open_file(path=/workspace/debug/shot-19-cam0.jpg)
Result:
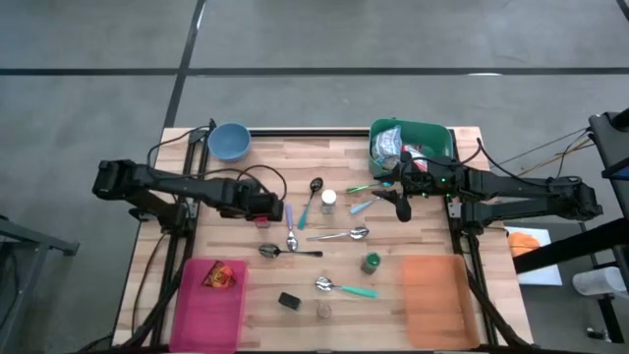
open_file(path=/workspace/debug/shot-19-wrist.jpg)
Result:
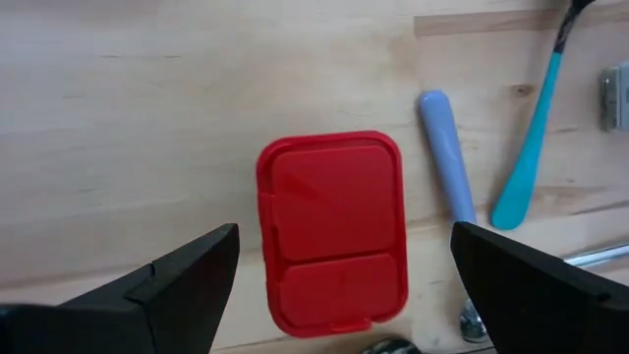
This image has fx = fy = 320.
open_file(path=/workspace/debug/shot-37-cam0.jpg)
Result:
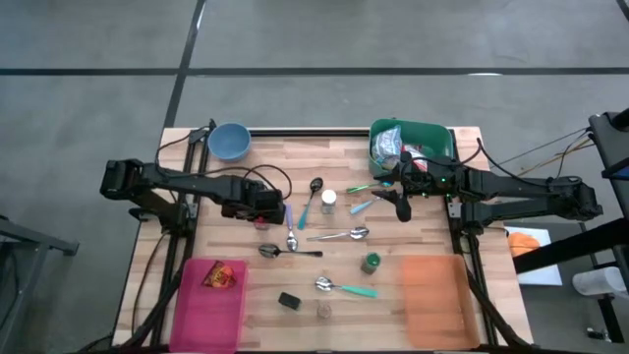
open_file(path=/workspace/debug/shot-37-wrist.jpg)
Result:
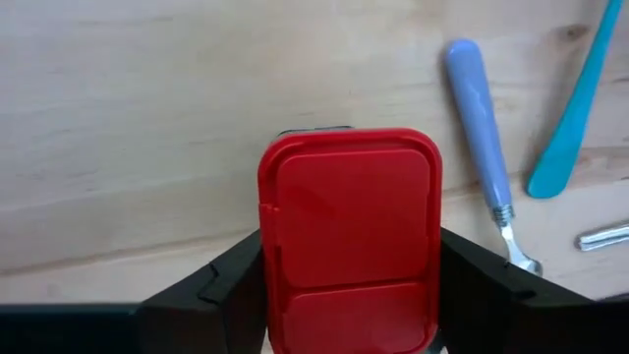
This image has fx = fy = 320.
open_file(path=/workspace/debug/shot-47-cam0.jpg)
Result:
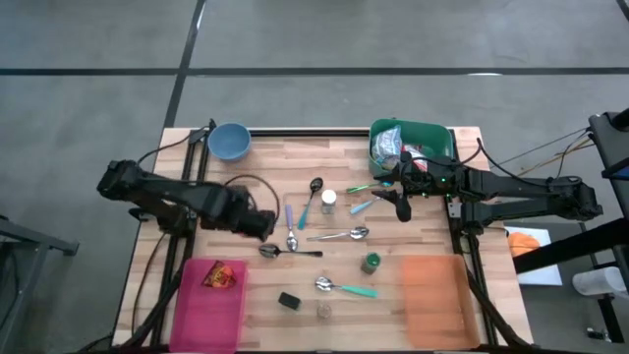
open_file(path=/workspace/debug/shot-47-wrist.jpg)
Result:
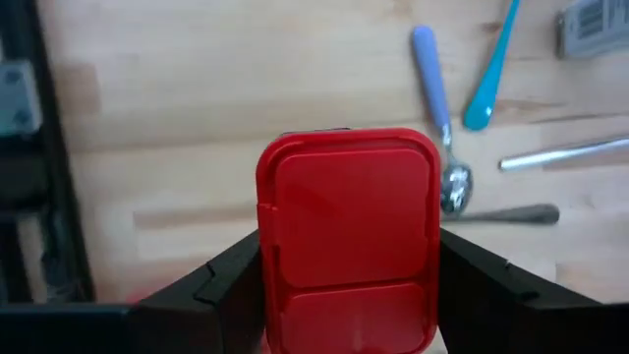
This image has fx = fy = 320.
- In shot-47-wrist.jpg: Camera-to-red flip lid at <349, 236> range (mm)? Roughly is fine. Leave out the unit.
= 79
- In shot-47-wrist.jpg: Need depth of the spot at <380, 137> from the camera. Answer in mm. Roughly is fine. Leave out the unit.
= 76
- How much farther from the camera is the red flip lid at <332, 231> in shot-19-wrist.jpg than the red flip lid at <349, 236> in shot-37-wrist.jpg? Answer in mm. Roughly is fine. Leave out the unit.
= 22
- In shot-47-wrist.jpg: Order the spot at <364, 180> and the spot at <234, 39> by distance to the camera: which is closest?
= spot at <364, 180>
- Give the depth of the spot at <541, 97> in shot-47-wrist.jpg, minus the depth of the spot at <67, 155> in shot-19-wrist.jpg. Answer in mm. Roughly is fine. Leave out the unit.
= 115
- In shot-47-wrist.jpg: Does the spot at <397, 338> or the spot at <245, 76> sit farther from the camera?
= spot at <245, 76>
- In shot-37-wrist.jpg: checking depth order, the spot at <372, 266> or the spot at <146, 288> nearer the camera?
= spot at <372, 266>
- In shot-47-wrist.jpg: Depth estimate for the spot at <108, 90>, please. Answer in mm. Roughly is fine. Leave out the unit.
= 262
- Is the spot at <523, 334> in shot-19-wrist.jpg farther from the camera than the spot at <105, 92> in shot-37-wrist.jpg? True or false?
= False
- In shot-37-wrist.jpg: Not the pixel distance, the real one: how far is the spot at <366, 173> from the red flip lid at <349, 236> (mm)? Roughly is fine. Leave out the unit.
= 16
